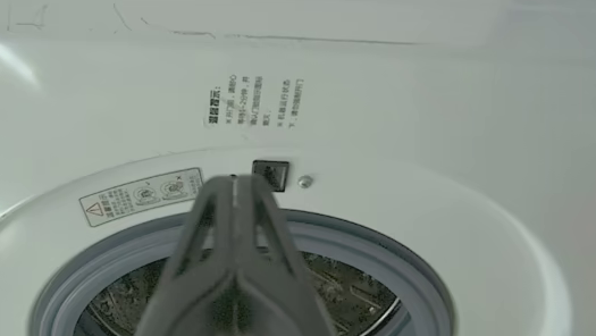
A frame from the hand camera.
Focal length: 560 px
Q1. From the washing machine at (301, 98), how far is pixel (153, 10) in centimetres?
A1. 8.8

Q2. Would pixel (189, 168) be farther from the viewpoint than the washing machine at (301, 98)?
A2. Yes.

Q3. how about pixel (153, 10), is it farther than 10 centimeters from the camera
A3. Yes.

